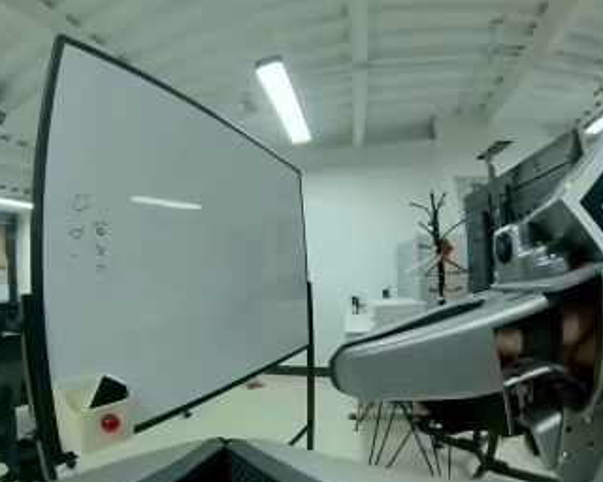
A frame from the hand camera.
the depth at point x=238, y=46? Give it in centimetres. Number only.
203.5
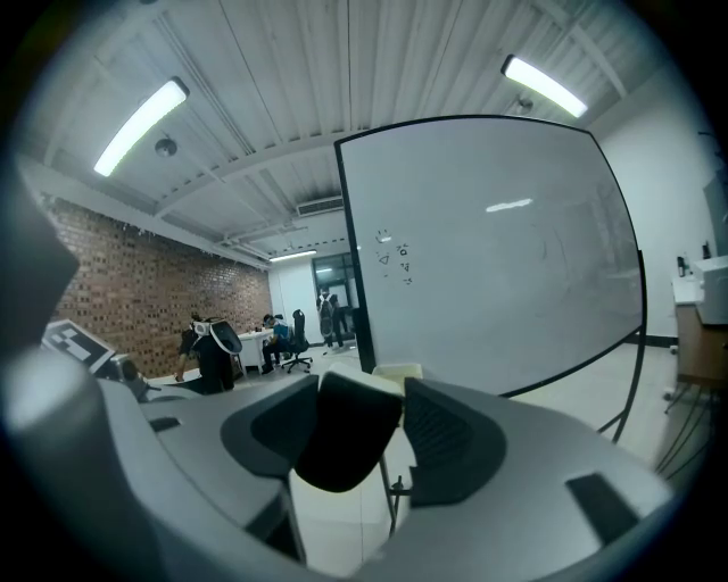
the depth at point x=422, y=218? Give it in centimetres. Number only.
42.0
